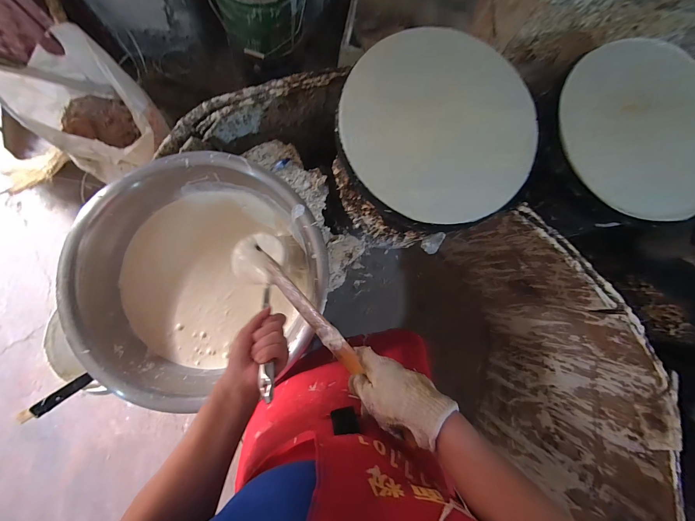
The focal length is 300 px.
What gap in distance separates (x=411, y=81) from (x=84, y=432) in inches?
68.99

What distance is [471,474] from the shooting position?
0.973 ft

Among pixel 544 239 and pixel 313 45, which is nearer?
pixel 544 239

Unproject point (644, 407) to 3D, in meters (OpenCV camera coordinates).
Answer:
(0.680, 0.337, 0.678)

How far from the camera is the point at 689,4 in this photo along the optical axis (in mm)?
704

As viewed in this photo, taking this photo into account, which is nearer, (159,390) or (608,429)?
(159,390)

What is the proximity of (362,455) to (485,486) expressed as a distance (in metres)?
0.122

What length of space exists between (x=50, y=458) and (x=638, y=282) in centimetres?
215.1

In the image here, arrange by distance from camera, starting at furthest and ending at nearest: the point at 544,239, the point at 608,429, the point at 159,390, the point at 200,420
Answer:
the point at 608,429, the point at 544,239, the point at 159,390, the point at 200,420

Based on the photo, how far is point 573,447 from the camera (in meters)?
0.907

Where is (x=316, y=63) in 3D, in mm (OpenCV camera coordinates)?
(-162, -1021, 1534)

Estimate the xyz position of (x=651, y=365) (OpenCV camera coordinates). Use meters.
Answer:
(0.684, 0.236, 0.666)

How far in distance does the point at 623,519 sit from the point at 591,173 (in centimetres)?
82.1

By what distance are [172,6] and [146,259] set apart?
109.5 centimetres

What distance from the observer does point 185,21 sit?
1.209m

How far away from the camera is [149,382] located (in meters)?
0.582

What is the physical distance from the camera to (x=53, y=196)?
131.7 cm

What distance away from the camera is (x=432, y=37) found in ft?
1.902

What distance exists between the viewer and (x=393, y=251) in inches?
56.91

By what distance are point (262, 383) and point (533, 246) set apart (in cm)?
72.7

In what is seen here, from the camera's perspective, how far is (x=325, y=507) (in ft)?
0.741

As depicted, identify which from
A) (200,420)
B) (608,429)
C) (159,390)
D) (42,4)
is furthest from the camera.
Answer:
(42,4)
